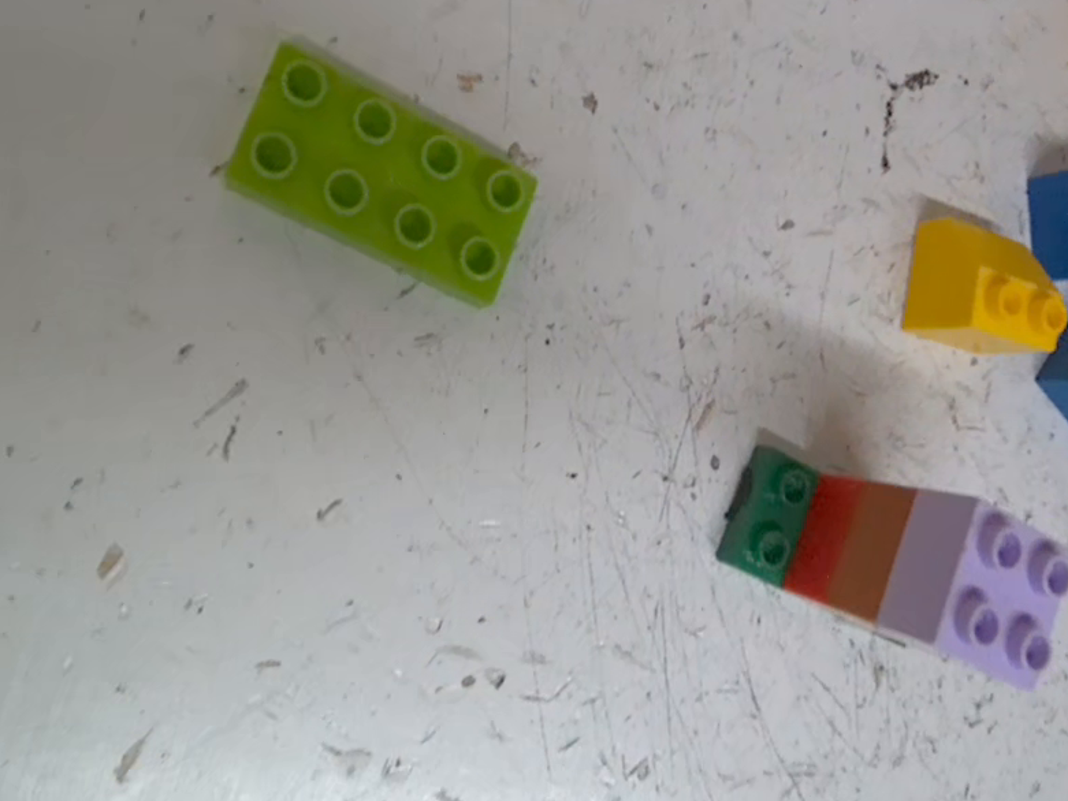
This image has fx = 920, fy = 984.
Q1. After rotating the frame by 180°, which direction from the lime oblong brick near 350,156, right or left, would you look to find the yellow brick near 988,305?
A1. left

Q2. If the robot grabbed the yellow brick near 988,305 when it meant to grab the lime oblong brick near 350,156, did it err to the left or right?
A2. right

